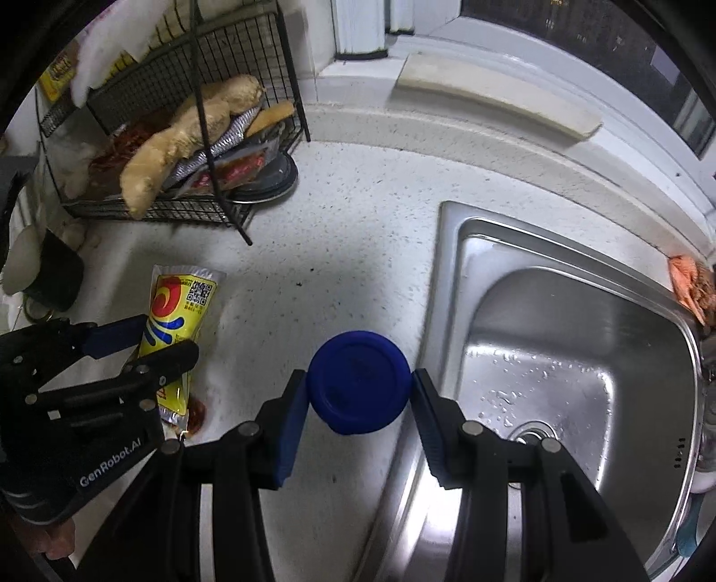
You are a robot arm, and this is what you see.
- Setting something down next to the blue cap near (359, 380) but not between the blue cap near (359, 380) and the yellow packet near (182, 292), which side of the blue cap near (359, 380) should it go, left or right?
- Right.
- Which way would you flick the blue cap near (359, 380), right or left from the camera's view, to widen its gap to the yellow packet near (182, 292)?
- Right.
